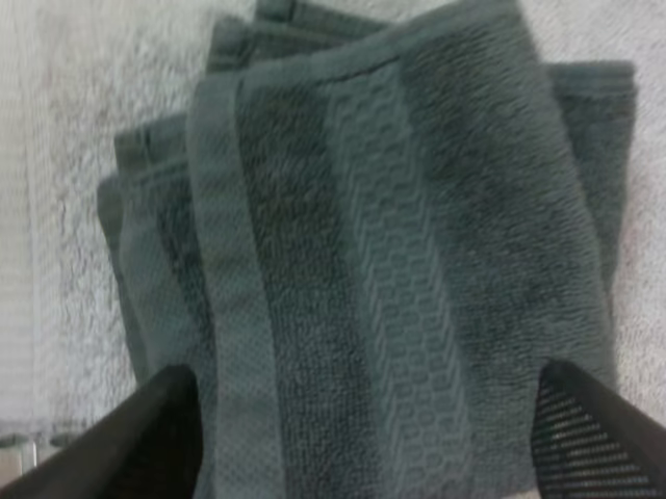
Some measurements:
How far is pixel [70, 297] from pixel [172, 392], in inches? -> 6.1 in
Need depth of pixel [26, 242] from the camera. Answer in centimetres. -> 22.3 cm
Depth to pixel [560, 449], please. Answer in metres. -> 0.090 m
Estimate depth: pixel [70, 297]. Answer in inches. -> 9.0 in
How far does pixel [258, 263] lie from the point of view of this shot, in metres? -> 0.183 m
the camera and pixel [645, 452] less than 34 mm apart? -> no
